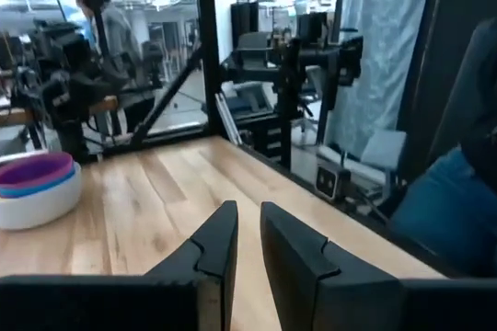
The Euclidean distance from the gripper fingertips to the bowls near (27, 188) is 43.5 cm.
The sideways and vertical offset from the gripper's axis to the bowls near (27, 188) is 29.7 cm left and 11.7 cm down.
